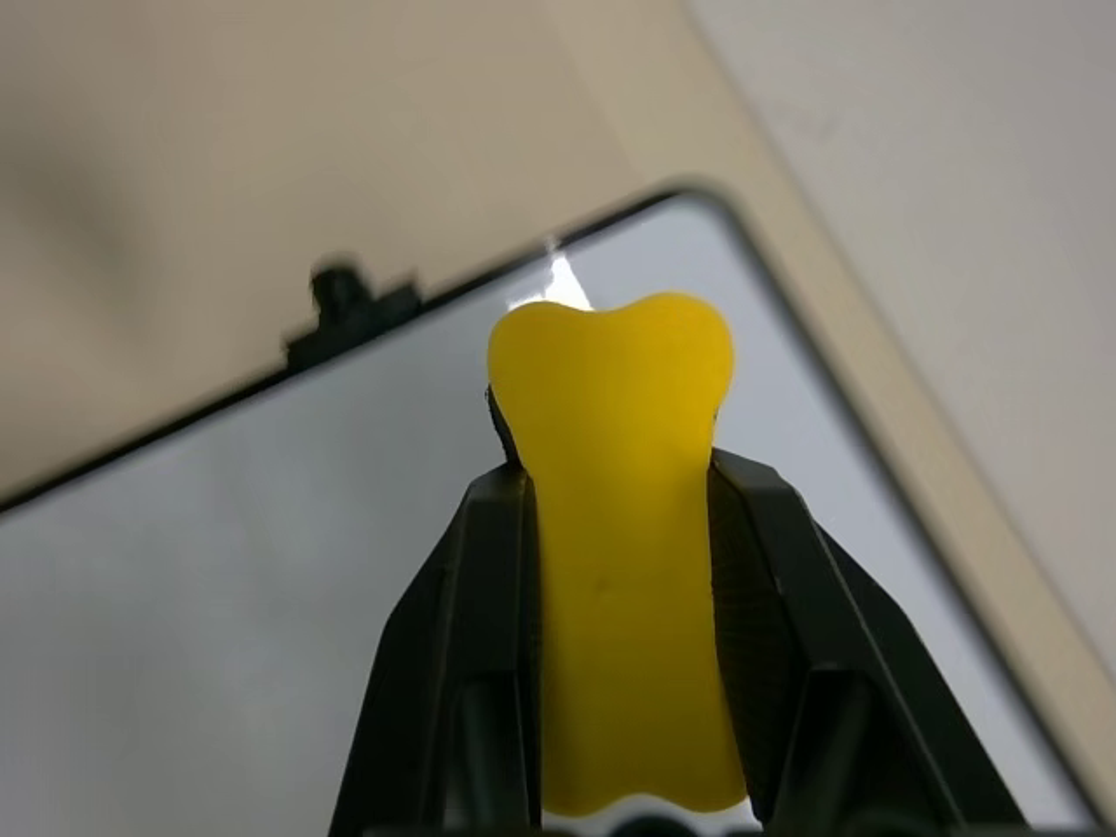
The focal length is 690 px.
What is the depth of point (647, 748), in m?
0.08
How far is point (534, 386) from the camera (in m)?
0.09
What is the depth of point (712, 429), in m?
0.09
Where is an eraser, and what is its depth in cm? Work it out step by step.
Position in the image: (614, 574)
Opposite edges: (609, 310), (622, 797)
Size in pixels = sqrt((622 - 609)^2 + (797 - 310)^2) = 487 px
Physical size ≈ 6.3 cm
Depth = focal length * physical size / size in pixels = 690 * 6.3 / 487 = 8.9 cm
